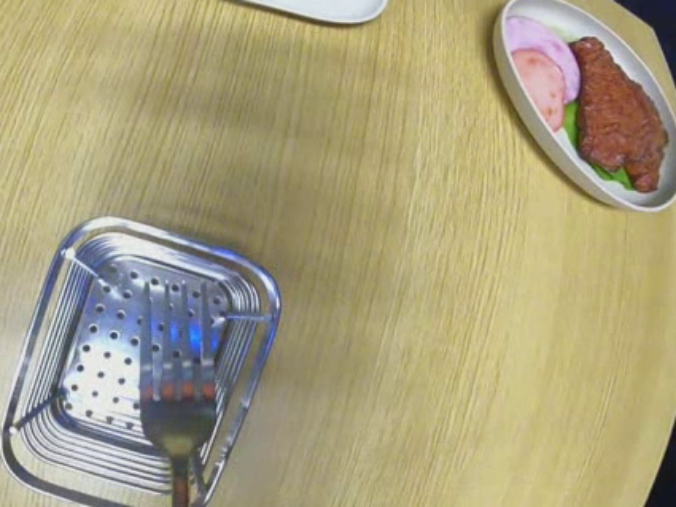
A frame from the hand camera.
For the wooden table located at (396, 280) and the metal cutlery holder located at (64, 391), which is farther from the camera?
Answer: The wooden table is further away.
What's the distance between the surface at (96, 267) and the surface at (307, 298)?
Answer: ~10.8cm
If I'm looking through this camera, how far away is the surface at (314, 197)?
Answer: Looks like 27.6cm.
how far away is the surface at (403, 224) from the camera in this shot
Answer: Roughly 28.8cm from the viewpoint.
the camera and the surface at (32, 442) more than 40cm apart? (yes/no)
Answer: no
